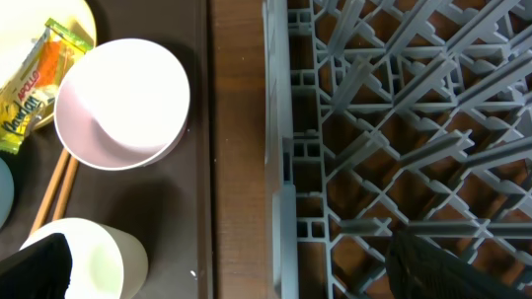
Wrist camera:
If this photo were rotated a quarter turn anticlockwise, which part would the grey rack @ (x=404, y=100) end up in, bottom or top?
Top.
If someone accidentally deleted half the image and the pink bowl @ (x=122, y=100) vanished, which half went, left or right?
Left.
